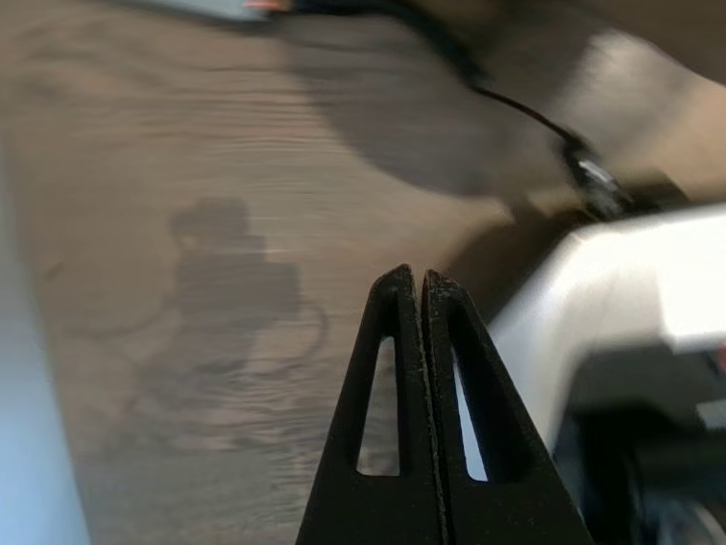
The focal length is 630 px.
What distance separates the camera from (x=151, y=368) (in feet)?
2.633

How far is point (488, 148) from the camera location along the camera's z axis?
729 mm

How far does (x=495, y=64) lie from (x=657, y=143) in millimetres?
207

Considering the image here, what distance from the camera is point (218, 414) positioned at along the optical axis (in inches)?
32.17

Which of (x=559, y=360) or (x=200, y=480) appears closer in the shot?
(x=559, y=360)

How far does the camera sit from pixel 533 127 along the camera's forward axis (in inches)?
28.49

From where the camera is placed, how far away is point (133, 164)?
0.738m

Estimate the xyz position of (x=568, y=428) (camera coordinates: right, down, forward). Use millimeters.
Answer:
(192, 147, 578)

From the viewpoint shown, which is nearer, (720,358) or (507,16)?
(720,358)

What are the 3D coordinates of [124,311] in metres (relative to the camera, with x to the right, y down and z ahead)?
(-0.303, 0.050, 0.786)

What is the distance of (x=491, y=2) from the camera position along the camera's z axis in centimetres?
69.0

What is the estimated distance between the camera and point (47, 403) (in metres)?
0.824

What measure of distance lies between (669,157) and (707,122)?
5.4 cm

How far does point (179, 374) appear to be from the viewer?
80.3 cm

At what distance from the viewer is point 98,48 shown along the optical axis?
0.708 meters

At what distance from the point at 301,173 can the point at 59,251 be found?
1.032 feet

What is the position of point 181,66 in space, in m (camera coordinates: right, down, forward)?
(-0.205, -0.229, 0.711)

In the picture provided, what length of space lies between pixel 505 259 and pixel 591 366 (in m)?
0.268

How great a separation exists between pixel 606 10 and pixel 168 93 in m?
0.491

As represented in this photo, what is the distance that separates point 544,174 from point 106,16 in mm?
524

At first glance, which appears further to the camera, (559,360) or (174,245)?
(174,245)
